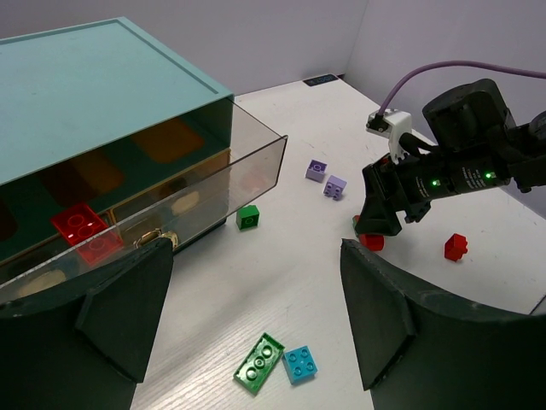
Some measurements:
* **the green brick near (257, 366) tip-to-tip length:** 6.5 centimeters
* **measured depth of the green brick near (257, 366):** 39.5 centimeters
* **the green brick near (257, 366) width (real):** 3.3 centimeters
